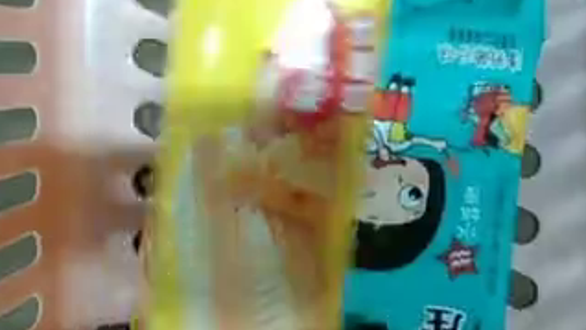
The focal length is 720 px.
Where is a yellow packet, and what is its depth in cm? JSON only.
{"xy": [269, 155], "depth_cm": 10.6}
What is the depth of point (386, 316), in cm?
16.3
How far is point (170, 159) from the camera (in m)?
0.106
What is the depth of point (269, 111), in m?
0.106
